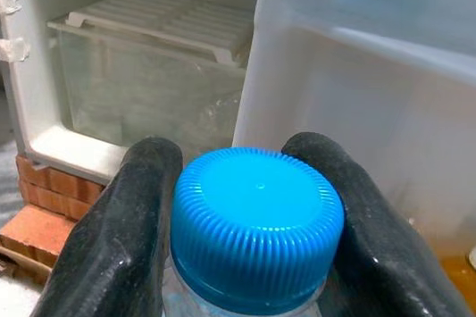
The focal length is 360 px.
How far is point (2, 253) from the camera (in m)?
0.751
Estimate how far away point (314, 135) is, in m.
0.092
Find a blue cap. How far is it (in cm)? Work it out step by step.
Pixel: (256, 226)
Endpoints: (171, 218), (336, 245)
Apparent size = √((336 - 171)² + (245 - 218)²) = 167 px
Actual size ≈ 3.0 cm
Distance = focal length · actual size / apparent size = 360 · 3.0 / 167 = 6.5 cm
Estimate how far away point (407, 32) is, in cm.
27.4
